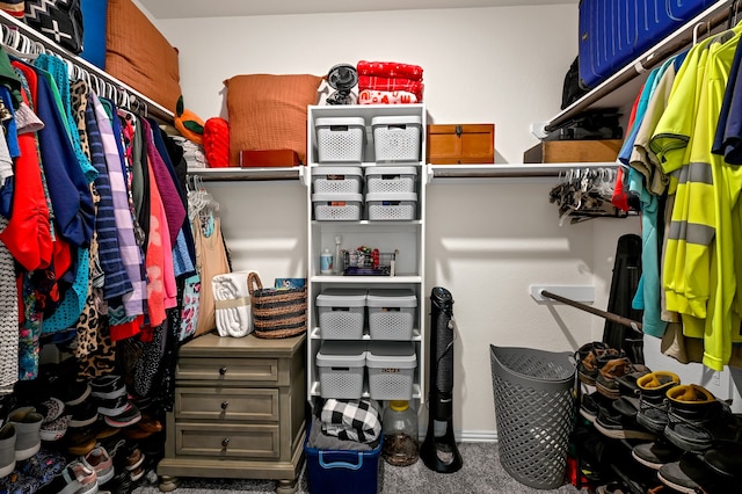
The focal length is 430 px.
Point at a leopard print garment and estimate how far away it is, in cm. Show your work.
Pixel: (79, 111)
Edges: (78, 80), (88, 159)
Apparent size = sqrt((88 - 78)^2 + (159 - 80)^2) = 80 px
Actual size ≈ 28.5 cm
Depth = focal length * actual size / apparent size = 430 * 28.5 / 80 = 153.2 cm
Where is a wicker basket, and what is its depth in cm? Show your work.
Pixel: (277, 310)
Edges: (247, 283), (304, 332)
Apparent size = sqrt((304 - 247)^2 + (332 - 283)^2) = 75 px
Actual size ≈ 37.6 cm
Depth = focal length * actual size / apparent size = 430 * 37.6 / 75 = 215.6 cm
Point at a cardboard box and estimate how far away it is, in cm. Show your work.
Pixel: (573, 151)
Edges: (523, 154), (620, 147)
Apparent size = sqrt((620 - 523)^2 + (154 - 147)^2) = 97 px
Actual size ≈ 47.7 cm
Depth = focal length * actual size / apparent size = 430 * 47.7 / 97 = 211.5 cm
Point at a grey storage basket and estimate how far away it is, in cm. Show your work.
Pixel: (533, 413)
Edges: (528, 348), (539, 488)
Apparent size = sqrt((539 - 528)^2 + (488 - 348)^2) = 140 px
Actual size ≈ 67.0 cm
Depth = focal length * actual size / apparent size = 430 * 67.0 / 140 = 205.8 cm
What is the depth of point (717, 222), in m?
1.185
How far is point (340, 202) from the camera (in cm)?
214.1
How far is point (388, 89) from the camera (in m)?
2.225
